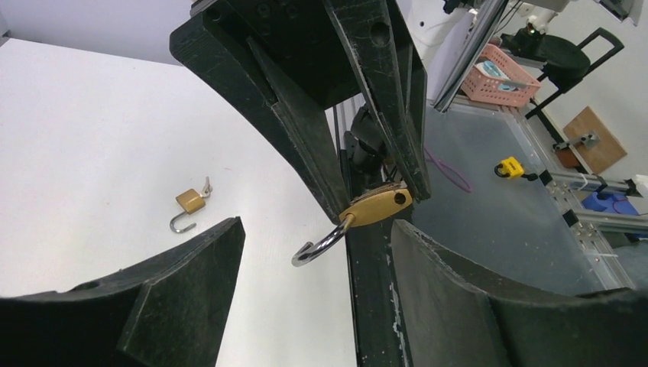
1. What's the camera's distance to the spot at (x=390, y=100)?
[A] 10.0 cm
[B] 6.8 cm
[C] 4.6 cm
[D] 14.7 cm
[D] 14.7 cm
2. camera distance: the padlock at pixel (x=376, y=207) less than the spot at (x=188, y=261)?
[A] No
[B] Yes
[A] No
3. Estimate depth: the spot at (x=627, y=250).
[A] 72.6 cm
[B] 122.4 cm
[A] 72.6 cm
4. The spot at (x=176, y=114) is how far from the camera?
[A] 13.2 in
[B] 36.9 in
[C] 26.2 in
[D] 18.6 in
[C] 26.2 in
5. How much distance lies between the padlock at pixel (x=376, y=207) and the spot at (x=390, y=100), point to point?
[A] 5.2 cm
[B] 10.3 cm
[A] 5.2 cm
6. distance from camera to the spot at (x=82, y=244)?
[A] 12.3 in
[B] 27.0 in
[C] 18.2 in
[C] 18.2 in
